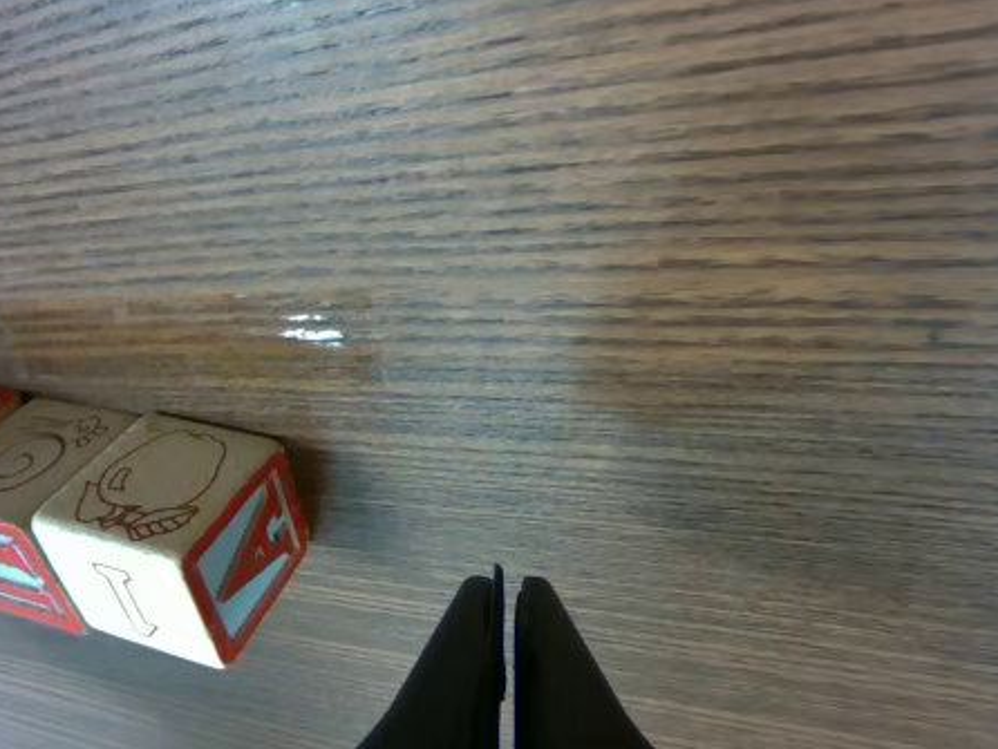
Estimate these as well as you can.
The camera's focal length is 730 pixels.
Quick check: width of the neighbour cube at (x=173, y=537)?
42 mm.
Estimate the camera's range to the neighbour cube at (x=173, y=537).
113 mm.
